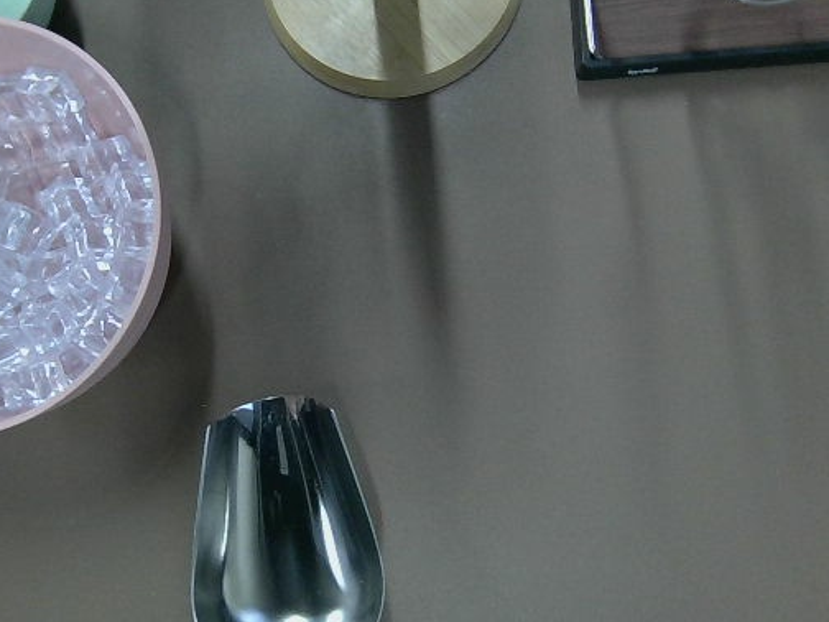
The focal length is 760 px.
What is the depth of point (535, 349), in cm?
41.4
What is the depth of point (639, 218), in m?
0.414
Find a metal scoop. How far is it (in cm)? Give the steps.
Location: (288, 581)
Edges: (193, 575), (382, 575)
Apparent size = 382 − 193 = 189 px
Actual size ≈ 9.6 cm
Depth = focal length × actual size ÷ apparent size = 760 × 9.6 ÷ 189 = 38.6 cm
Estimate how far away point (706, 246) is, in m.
0.409
